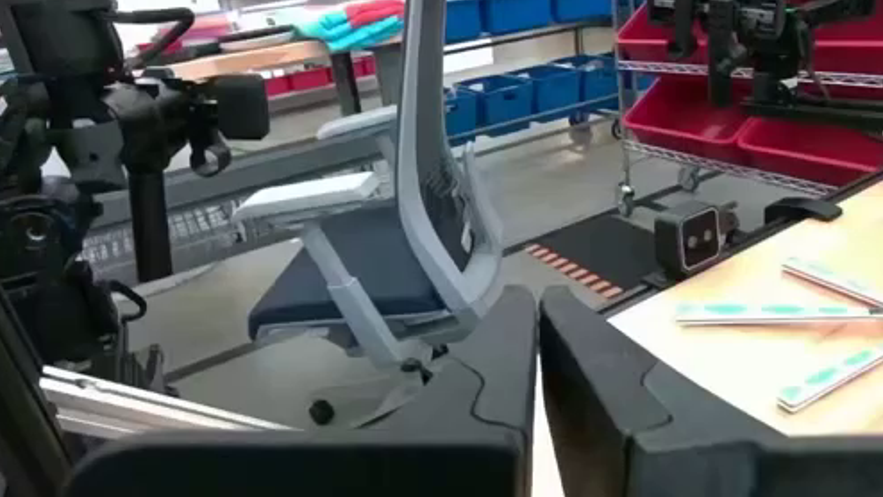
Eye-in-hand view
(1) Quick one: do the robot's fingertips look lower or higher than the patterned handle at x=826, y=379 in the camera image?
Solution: higher
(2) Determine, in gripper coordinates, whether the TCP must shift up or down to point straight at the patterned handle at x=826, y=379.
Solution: down
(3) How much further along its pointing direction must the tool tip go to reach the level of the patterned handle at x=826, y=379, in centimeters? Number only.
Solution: 19
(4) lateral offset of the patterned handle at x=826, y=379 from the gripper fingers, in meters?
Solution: right by 0.20
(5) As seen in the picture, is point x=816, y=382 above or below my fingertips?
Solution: below
